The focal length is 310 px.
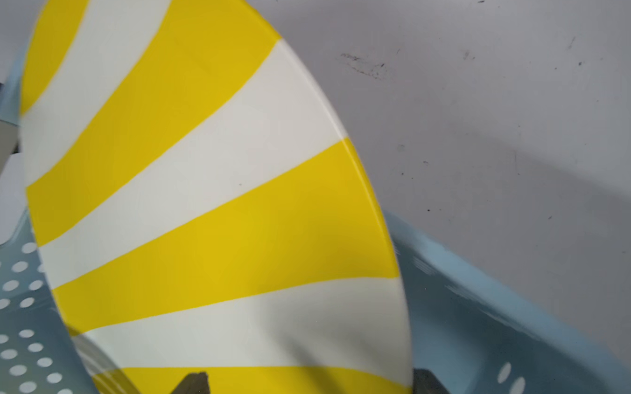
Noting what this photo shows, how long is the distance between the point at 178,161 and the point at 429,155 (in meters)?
0.128

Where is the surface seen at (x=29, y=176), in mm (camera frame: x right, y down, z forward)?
(-160, -11, 154)

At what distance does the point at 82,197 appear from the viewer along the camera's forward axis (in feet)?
0.441

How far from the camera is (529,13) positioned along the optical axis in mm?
173

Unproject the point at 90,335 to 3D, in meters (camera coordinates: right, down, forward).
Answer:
(-0.123, 0.071, 0.155)

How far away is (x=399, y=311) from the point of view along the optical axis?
7.1cm

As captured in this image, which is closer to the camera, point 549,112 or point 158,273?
point 158,273

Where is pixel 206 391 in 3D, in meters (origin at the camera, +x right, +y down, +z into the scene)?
(-0.030, 0.049, 0.081)

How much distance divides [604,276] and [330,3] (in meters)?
0.188

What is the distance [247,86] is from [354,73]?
0.395 feet

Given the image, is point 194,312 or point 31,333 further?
point 31,333

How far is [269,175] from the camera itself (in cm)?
8.5

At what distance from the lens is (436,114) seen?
0.176m

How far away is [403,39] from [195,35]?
0.441 feet

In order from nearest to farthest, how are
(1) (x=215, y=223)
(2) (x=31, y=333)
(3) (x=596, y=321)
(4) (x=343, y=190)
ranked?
(4) (x=343, y=190), (1) (x=215, y=223), (3) (x=596, y=321), (2) (x=31, y=333)

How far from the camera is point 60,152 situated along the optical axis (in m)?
0.135

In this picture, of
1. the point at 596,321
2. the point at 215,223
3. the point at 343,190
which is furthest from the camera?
the point at 596,321

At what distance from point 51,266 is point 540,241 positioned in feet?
0.837

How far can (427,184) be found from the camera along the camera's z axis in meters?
0.172

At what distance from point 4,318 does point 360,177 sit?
0.901 ft

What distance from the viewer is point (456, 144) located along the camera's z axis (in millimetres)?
171

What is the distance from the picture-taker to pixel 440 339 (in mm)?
163
